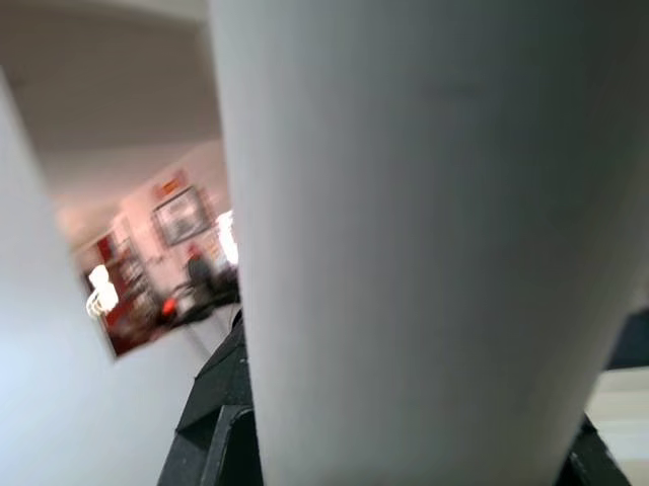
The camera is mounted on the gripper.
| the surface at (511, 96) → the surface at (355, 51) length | 17mm |
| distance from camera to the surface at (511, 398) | 56mm |
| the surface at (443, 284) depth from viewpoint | 49mm |
